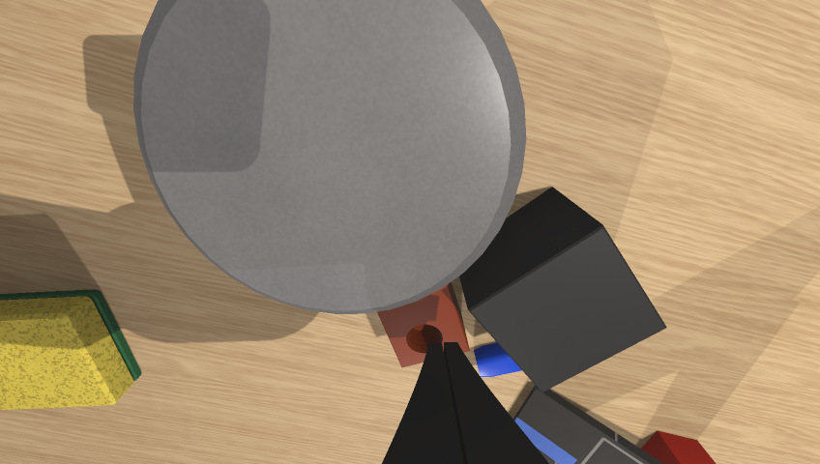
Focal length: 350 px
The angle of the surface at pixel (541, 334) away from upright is 90 deg.
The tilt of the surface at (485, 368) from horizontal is 8 deg.
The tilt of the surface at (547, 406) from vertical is 58 deg.
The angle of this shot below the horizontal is 66 deg.
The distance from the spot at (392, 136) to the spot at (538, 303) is 0.112 meters.
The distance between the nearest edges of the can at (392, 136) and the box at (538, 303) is 0.047 meters.
